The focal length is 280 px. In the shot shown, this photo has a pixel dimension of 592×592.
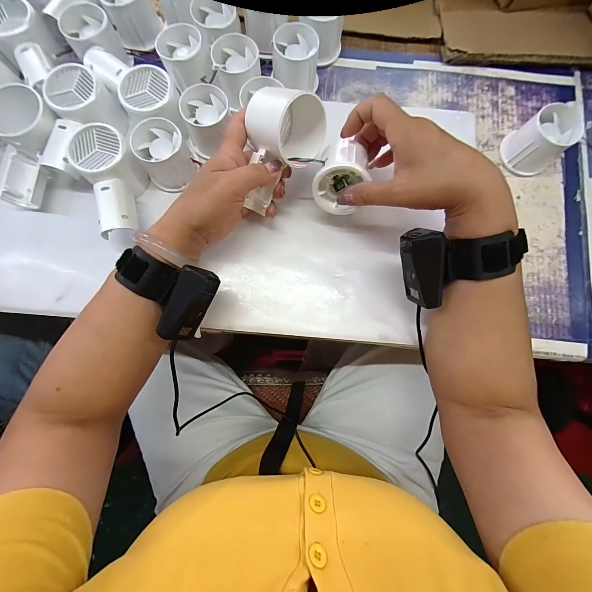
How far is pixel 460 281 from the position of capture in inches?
9.78

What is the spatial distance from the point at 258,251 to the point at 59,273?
0.723 ft

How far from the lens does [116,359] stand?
0.819 ft

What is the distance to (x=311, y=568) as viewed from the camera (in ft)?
0.59

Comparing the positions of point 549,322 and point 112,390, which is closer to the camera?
point 112,390

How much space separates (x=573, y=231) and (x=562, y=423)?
68.2 centimetres

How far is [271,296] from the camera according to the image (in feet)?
1.02

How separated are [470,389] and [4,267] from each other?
496 millimetres

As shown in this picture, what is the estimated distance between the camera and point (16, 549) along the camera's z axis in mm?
157

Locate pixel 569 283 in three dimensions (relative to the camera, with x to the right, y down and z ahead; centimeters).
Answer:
(31.3, -1.5, 32.0)

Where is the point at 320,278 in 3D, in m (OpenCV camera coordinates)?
(0.027, -0.020, 0.316)

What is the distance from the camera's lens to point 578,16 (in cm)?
36.1

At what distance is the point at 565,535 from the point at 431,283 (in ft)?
0.59

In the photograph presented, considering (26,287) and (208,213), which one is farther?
(26,287)

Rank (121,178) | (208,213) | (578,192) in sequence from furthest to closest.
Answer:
(578,192)
(121,178)
(208,213)

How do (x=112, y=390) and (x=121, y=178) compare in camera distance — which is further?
(x=121, y=178)

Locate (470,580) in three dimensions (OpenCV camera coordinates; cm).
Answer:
(10.8, 17.6, 17.3)

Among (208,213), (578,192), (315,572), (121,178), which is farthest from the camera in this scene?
(578,192)

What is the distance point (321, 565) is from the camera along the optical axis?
0.18 m

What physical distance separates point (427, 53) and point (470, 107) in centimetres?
9.1

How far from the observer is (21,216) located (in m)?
0.32

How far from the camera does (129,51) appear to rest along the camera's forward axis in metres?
0.35

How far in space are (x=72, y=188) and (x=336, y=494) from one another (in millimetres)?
418
